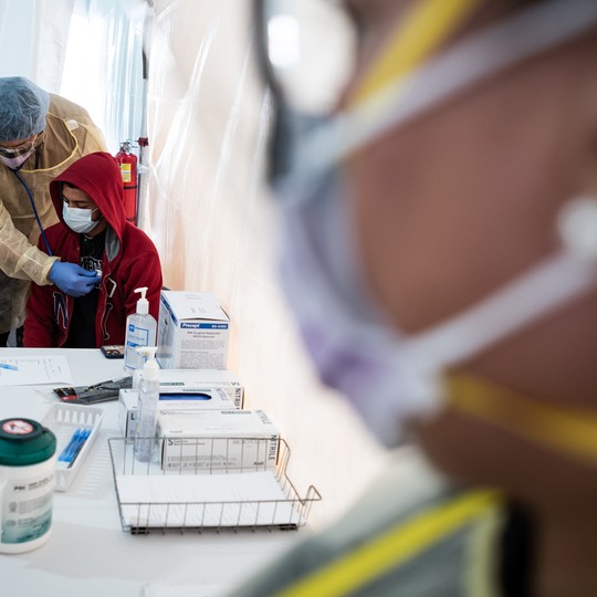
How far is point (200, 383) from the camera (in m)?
1.740
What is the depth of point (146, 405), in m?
1.481
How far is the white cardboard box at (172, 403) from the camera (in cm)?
161.0
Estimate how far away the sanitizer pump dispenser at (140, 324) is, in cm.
191.8
